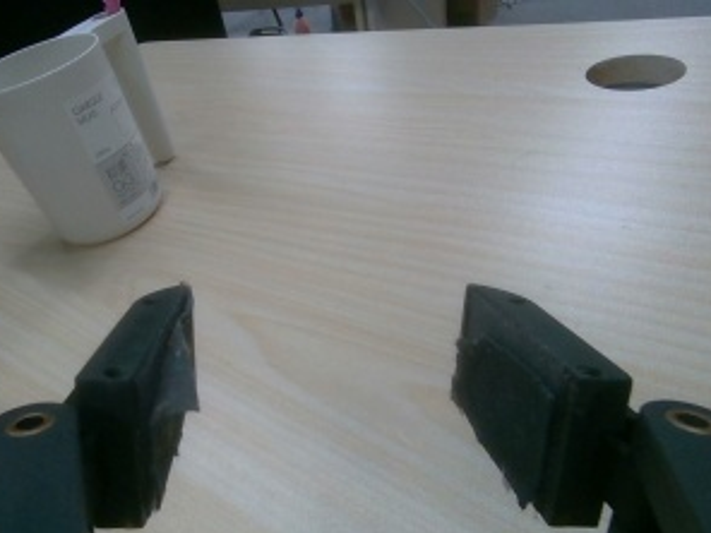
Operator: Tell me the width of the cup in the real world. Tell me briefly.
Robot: The real-world width of the cup is close to 6.9 centimetres.
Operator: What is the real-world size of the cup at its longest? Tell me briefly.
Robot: The longest side of the cup is approximately 11.4 centimetres.
